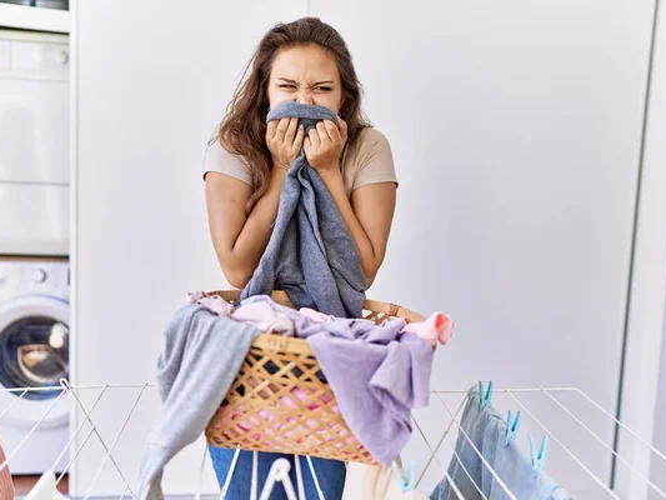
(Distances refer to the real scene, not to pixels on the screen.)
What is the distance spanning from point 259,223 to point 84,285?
0.96m

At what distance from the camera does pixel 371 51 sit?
1.63 metres

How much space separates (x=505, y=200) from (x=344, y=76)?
87 cm

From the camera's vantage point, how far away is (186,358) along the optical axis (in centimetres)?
68

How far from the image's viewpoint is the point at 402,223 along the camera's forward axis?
66.4 inches

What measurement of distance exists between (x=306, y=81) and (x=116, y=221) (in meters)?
0.97

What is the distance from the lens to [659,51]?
1643 mm

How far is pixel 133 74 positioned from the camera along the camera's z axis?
1.62 metres

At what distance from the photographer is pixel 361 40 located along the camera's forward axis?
1.63 metres

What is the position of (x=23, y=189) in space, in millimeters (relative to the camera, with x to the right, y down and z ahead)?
(-1065, -208, 1844)

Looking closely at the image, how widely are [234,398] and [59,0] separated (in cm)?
184

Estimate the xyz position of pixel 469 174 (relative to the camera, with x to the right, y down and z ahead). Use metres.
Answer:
(0.42, -0.23, 1.66)

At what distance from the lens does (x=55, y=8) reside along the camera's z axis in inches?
74.5

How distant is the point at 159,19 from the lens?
5.27ft

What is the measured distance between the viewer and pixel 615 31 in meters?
1.65

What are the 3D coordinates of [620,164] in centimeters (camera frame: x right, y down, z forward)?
(89, -27, 169)

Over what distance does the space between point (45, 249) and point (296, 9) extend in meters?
1.18

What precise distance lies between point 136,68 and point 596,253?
1528 mm
